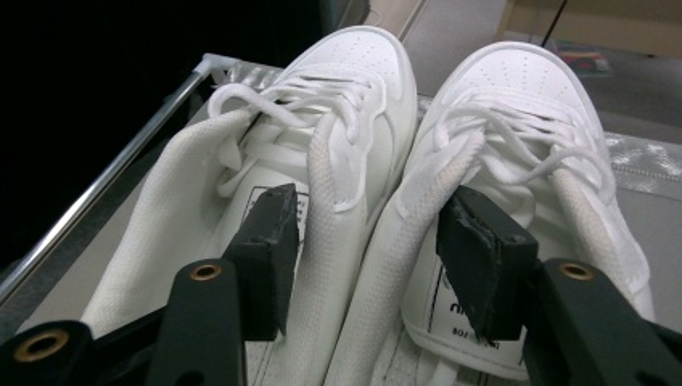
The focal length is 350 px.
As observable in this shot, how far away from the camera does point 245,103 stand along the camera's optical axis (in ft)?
0.502

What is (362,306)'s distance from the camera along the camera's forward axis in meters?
0.113

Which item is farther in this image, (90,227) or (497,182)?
(90,227)

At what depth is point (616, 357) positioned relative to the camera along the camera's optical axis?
1.92 inches

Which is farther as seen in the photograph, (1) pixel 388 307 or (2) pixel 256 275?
(1) pixel 388 307

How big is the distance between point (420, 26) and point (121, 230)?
1.746 m

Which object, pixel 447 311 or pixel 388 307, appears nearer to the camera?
pixel 388 307

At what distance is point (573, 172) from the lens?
112 mm

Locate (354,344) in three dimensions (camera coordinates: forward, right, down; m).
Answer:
(0.112, 0.005, 0.049)

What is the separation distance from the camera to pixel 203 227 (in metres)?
0.161

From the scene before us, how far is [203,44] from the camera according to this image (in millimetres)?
1177

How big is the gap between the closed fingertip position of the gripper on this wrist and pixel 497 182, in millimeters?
64

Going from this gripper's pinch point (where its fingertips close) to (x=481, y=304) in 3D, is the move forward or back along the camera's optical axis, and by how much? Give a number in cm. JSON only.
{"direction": "back", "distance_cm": 3.7}

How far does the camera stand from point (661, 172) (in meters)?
0.211

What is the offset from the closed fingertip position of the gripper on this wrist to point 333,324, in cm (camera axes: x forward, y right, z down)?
(0.1, -1.1, 3.6)

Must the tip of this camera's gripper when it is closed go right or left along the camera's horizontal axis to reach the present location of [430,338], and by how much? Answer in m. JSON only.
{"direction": "right", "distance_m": 0.026}

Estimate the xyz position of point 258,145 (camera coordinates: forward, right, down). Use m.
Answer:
(0.163, -0.038, -0.022)

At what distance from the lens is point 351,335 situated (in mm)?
113

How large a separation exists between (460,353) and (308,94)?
0.416 feet

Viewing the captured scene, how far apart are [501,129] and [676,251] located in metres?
0.140

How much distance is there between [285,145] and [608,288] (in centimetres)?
13.0

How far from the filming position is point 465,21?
1669 mm

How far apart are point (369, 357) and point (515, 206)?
0.081 metres

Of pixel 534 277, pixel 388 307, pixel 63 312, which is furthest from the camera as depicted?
pixel 63 312

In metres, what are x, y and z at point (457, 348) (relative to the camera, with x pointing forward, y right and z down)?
(0.131, 0.044, 0.059)

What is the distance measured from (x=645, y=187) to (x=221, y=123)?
0.795 feet

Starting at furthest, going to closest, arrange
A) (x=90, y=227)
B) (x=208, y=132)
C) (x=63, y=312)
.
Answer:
(x=90, y=227), (x=63, y=312), (x=208, y=132)
